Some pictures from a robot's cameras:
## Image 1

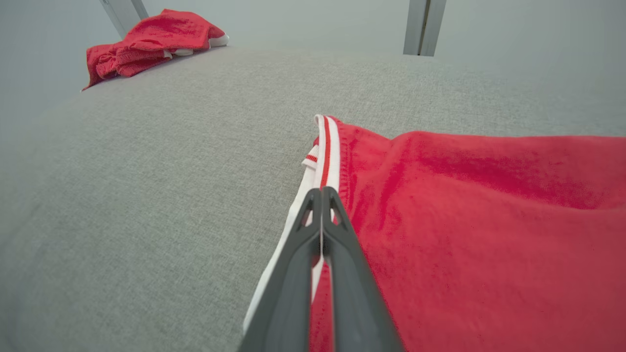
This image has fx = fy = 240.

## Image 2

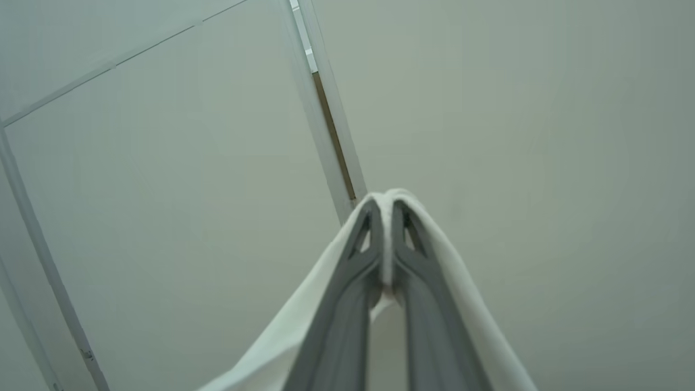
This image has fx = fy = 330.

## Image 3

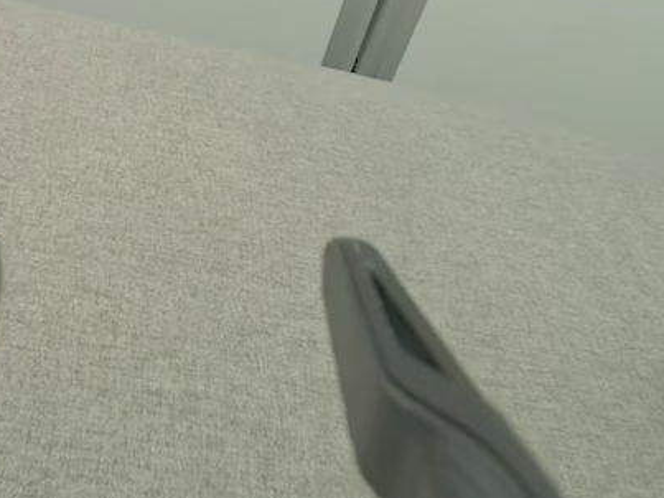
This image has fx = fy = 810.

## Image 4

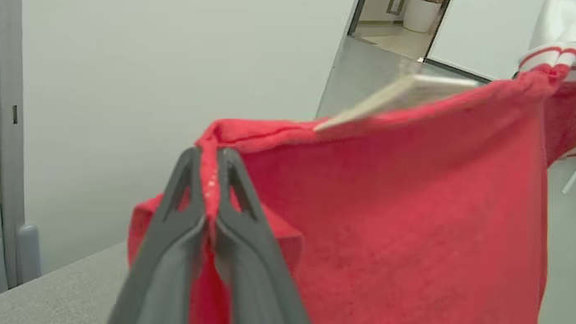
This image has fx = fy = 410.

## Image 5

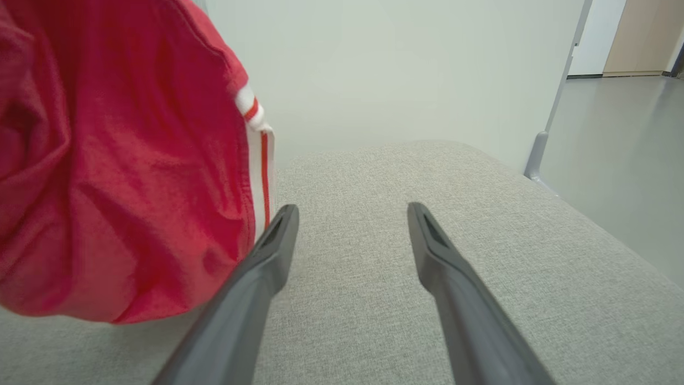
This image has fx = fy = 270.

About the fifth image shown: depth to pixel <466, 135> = 86 centimetres
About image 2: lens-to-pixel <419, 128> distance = 54 centimetres
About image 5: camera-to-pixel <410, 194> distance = 35 centimetres
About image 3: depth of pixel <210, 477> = 22 centimetres
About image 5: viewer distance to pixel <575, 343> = 20 centimetres
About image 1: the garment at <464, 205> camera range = 13 centimetres
